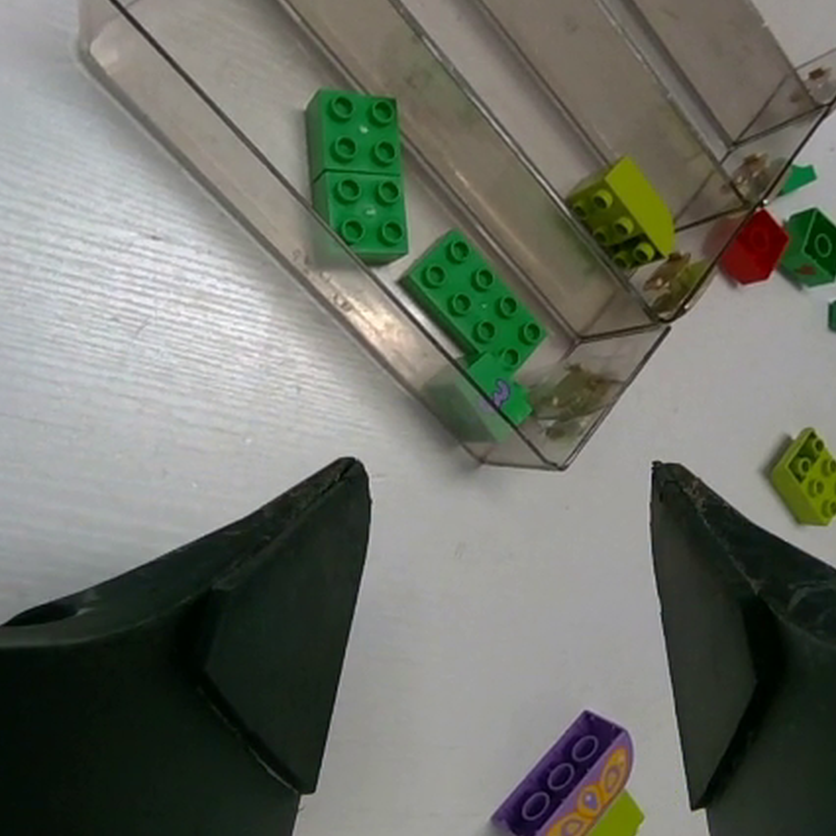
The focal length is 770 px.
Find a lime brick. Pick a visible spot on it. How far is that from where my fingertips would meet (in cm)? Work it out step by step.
Where the fingertips would meet: pixel (507, 478), depth ≈ 14.9 cm
Lime brick: pixel (809, 477), depth ≈ 42.3 cm
Ahead = object depth - fingertip depth = 42.3 - 14.9 = 27.4 cm
Right of the fingertips ≈ 15.7 cm
Down from the fingertips ≈ 3.1 cm
Straight-line distance = √(ahead² + right² + down²) = √(27.4² + 15.7² + 3.1²) = 31.7 cm
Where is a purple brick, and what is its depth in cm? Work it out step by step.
Pixel: (570, 776)
Opposite edges: (540, 760), (599, 811)
Size in pixels = √((599 - 540)² + (811 - 760)²) = 78 px
True size ≈ 3.6 cm
Distance = focal length · true size / size in pixels = 770 · 3.6 / 78 = 35.5 cm
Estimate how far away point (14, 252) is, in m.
0.258
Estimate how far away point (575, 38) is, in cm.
37.5
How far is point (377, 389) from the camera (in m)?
0.321
